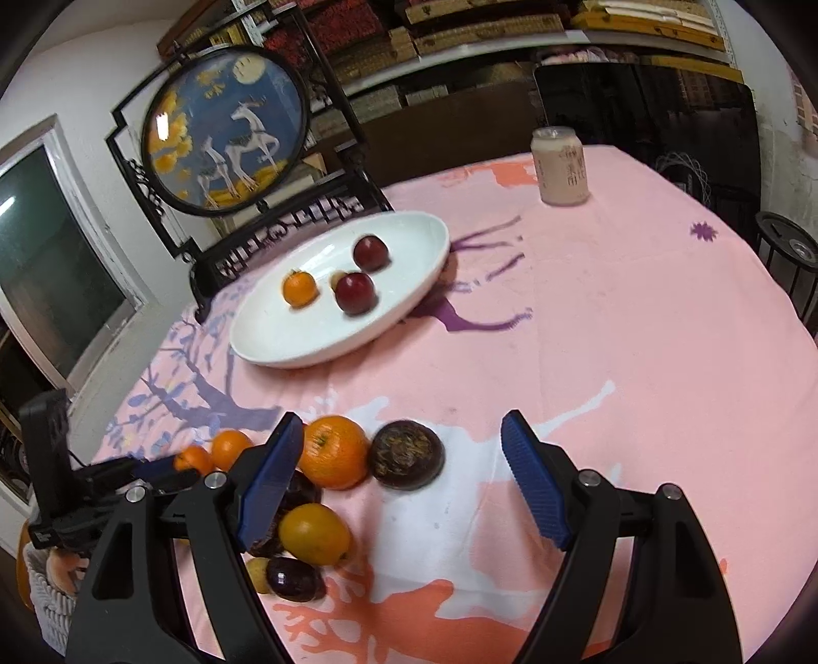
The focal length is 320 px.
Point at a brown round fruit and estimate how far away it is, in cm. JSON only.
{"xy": [356, 298], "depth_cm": 27.3}
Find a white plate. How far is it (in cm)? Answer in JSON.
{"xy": [271, 333], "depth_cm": 32.8}
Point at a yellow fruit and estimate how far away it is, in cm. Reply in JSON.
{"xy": [313, 533], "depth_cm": 12.8}
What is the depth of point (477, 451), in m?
0.164
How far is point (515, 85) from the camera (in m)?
0.757
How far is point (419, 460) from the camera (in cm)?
15.5
